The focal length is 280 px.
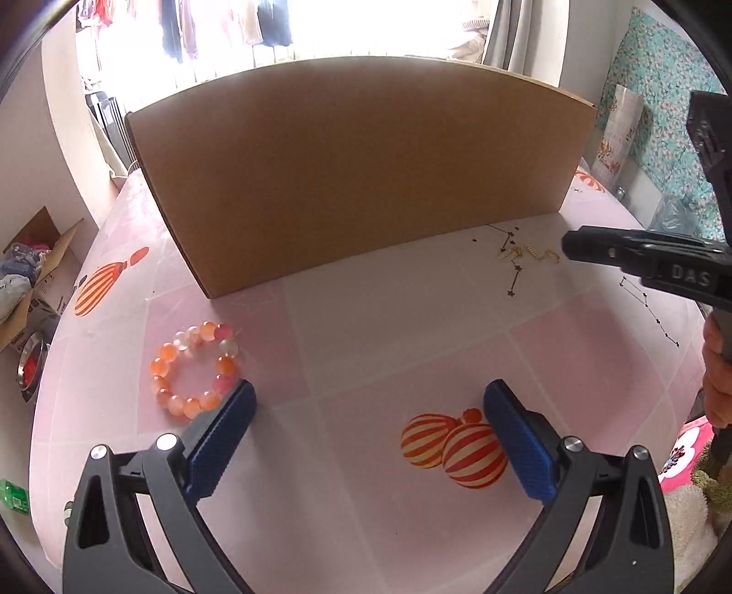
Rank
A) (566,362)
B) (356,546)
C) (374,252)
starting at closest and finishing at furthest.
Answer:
(356,546) → (566,362) → (374,252)

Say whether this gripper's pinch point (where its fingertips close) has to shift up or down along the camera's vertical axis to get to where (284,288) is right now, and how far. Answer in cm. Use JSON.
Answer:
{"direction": "up", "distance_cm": 4.5}

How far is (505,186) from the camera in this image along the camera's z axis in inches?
6.17

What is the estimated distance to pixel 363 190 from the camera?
127 millimetres

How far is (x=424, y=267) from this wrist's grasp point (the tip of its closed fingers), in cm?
7.2

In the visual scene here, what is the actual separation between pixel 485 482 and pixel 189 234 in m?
0.166

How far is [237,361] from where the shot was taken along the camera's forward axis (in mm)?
123

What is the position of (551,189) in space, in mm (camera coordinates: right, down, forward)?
(148, -95, 176)

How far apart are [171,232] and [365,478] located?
0.134m

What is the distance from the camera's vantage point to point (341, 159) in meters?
0.110

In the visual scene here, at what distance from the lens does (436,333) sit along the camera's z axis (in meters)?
0.131

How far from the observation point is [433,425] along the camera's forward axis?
0.343 ft

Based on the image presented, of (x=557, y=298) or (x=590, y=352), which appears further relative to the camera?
(x=557, y=298)

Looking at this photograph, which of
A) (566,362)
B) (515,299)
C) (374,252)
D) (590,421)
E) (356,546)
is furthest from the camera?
(374,252)

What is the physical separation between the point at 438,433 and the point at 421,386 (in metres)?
0.022

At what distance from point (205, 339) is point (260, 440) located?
59mm

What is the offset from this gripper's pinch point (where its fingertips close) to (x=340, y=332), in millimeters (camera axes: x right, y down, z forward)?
(-12, -23, 1)

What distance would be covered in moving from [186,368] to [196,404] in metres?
0.025

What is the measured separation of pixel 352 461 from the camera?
97mm

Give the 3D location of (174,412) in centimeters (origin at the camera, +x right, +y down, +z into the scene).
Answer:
(-8.8, 4.8, 10.1)

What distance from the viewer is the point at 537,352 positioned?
0.122 meters

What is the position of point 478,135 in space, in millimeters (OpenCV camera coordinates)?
(59, -91, 120)

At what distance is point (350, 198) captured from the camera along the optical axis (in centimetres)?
12.9

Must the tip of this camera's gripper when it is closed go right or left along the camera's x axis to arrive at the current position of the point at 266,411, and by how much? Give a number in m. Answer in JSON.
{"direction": "left", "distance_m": 0.043}

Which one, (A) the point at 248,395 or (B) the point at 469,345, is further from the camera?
(B) the point at 469,345

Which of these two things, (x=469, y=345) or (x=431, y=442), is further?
(x=469, y=345)

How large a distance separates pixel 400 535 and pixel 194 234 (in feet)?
0.500
